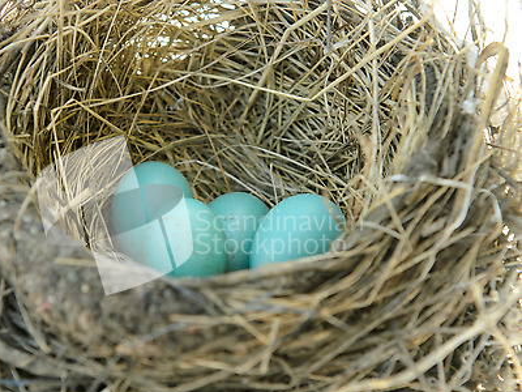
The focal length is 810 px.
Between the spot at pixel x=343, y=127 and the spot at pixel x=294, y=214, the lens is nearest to the spot at pixel x=294, y=214.
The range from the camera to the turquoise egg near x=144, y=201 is 21.1 cm.
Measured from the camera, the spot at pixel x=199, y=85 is 24.0 cm away.
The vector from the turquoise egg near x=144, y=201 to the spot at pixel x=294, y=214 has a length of 4.0 cm.
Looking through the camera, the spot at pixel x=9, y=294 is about 17.2 cm away.
